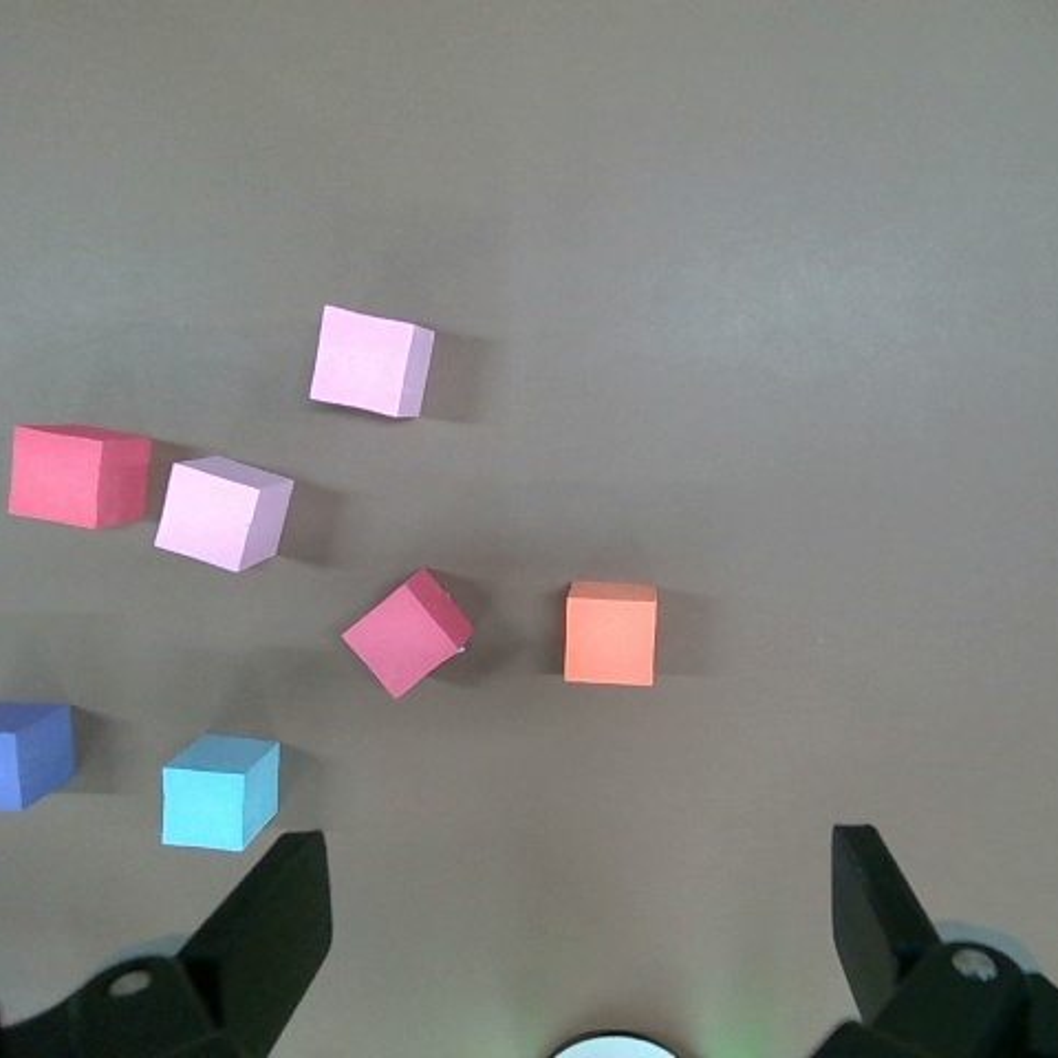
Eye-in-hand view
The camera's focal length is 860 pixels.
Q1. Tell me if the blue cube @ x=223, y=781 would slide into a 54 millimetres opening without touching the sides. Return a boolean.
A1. False

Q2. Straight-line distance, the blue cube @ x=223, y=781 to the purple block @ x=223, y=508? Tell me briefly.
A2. approx 195 millimetres

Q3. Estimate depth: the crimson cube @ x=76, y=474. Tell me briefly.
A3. I'd estimate 568 millimetres.

